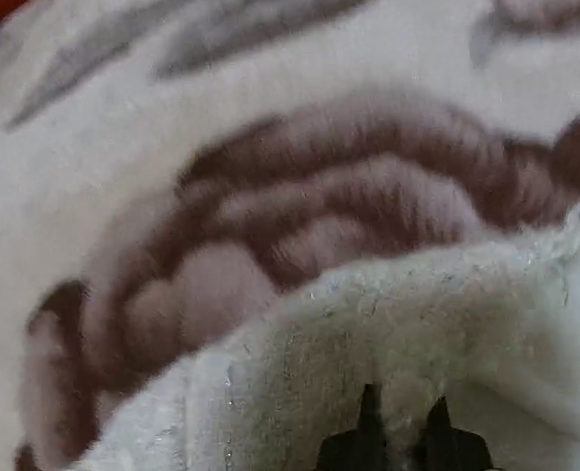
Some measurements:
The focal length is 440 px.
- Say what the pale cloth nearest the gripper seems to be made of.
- Fuzzy, towel-like fabric
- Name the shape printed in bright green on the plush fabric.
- The print is brownish-mauve, not green.
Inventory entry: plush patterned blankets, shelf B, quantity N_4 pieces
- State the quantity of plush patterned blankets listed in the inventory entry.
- The entry lists N_4 pieces.
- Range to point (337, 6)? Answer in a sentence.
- Looking through the camera, point (337, 6) is about 231 mm away.
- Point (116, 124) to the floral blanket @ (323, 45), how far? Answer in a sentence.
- The actual distance between point (116, 124) and the floral blanket @ (323, 45) is close to 136 mm.
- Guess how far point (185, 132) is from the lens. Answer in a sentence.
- The estimated depth of point (185, 132) from the camera is 226 mm.
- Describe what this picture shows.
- A pale, fuzzy cloth lies over a plush cream fabric with a brownish-mauve flower-like pattern, with dark gripper tips at the bottom edge.
